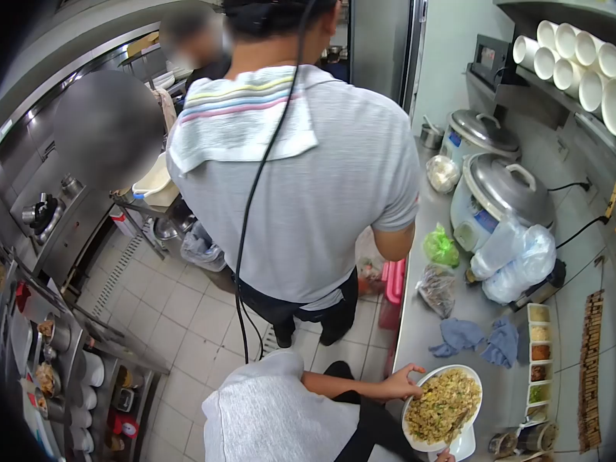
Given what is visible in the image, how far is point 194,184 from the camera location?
34.5cm

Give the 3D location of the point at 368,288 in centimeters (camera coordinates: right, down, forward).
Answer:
(37.4, 36.1, 143.2)

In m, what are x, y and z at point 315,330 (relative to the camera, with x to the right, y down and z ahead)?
(0.034, 0.625, 1.402)

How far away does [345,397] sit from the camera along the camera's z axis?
1.183 ft

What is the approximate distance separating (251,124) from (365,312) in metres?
1.42

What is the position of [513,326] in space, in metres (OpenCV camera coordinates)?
(0.683, 0.332, 0.525)

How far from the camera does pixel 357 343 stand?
1316 mm

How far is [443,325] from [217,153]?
723mm

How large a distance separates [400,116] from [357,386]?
465mm

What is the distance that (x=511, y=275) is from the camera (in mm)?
519

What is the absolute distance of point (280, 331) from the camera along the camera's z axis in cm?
118.8

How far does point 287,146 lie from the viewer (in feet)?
0.82

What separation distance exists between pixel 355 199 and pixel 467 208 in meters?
0.62

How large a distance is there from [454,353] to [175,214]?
1.41 metres

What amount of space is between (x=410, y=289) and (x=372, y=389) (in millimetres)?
409

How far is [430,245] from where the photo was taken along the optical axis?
30.88 inches

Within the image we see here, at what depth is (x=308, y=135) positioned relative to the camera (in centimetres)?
24.4

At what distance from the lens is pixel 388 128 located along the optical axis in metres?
0.25
